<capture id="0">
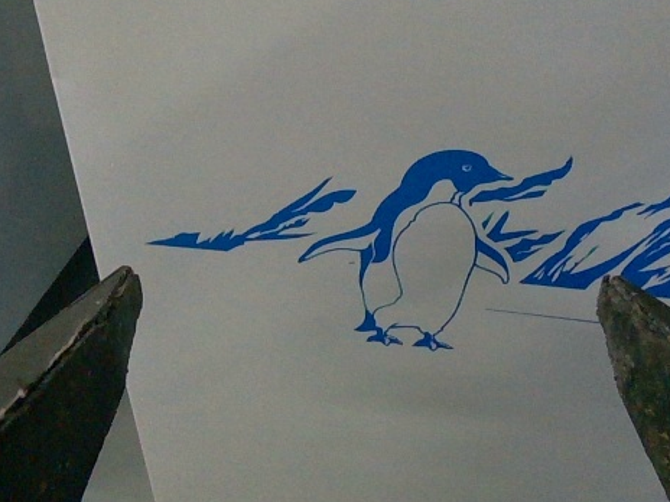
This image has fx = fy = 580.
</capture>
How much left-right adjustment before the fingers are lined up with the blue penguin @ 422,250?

Approximately 4.3 centimetres right.

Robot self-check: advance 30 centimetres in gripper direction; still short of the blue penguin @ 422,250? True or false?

False

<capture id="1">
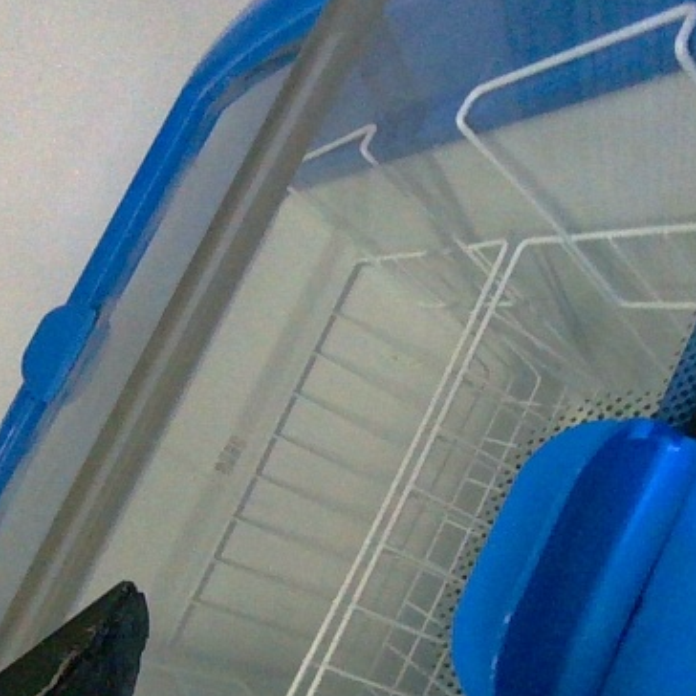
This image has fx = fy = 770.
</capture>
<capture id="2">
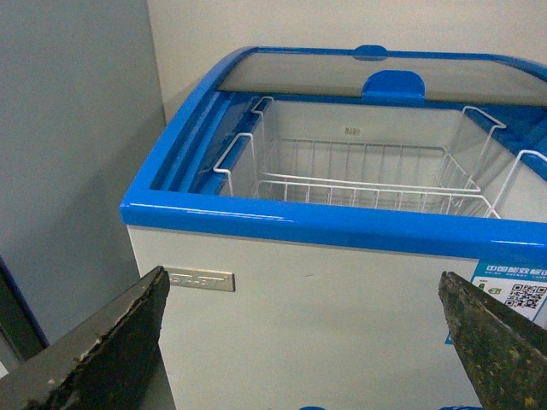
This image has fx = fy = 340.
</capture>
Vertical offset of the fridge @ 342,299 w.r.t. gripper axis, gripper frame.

Just 15.7 centimetres down.

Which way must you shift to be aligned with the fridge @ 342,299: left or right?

Easy: right.

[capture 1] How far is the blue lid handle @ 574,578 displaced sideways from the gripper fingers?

Close to 3.3 centimetres right.

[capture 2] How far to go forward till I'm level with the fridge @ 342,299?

About 15.1 centimetres.

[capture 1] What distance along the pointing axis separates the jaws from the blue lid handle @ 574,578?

Approx. 5.1 centimetres.

